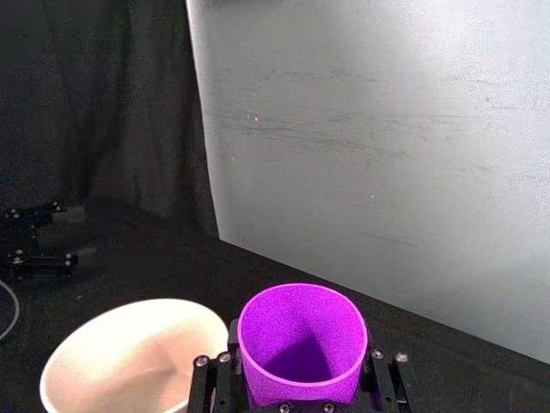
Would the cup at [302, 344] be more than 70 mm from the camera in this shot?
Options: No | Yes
Yes
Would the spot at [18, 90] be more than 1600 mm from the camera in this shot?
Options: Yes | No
No
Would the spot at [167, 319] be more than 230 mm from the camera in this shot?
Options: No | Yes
Yes
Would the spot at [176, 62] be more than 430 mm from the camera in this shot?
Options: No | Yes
Yes
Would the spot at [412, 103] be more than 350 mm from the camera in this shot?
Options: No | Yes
Yes
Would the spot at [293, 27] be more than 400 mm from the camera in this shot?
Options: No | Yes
Yes
